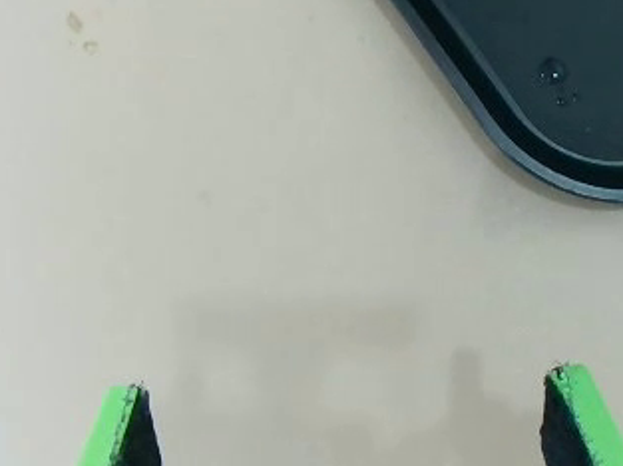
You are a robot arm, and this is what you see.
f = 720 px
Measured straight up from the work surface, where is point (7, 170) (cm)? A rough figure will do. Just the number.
0
